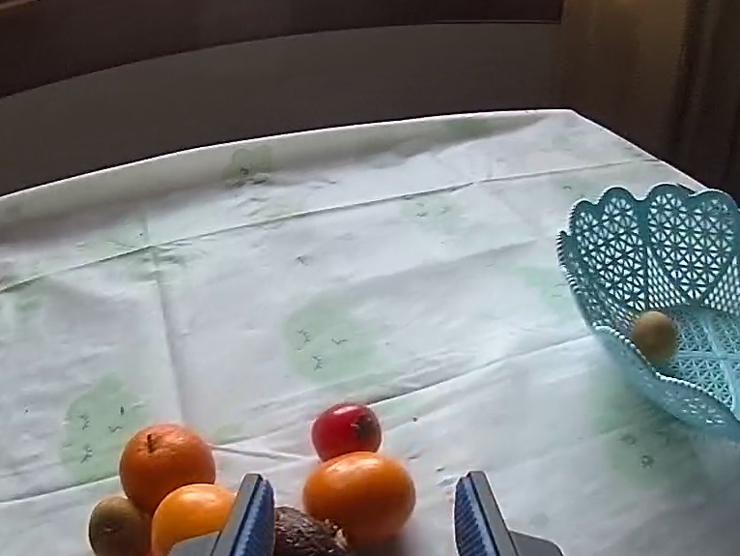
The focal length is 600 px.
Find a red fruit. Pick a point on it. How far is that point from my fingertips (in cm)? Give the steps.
Where the fingertips would meet: at (362, 494), depth ≈ 13.1 cm
Red fruit: at (347, 429), depth ≈ 23.7 cm
Ahead = object depth − fingertip depth = 23.7 − 13.1 = 10.6 cm
Right of the fingertips ≈ -0.6 cm
Down from the fingertips ≈ 0.2 cm
Straight-line distance = √(ahead² + right² + down²) = √(10.6² + (-0.6)² + 0.2²) = 10.6 cm
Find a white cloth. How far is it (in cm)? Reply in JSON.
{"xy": [274, 279], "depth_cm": 36.0}
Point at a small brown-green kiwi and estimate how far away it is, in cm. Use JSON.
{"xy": [653, 333], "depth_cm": 27.2}
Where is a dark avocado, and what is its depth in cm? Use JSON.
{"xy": [315, 555], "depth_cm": 18.2}
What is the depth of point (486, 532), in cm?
9.8
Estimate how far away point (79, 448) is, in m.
0.258
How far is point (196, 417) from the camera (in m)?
0.274
